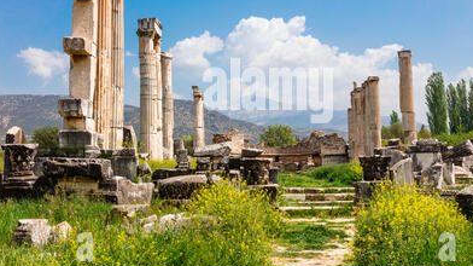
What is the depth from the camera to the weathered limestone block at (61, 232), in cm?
603.9
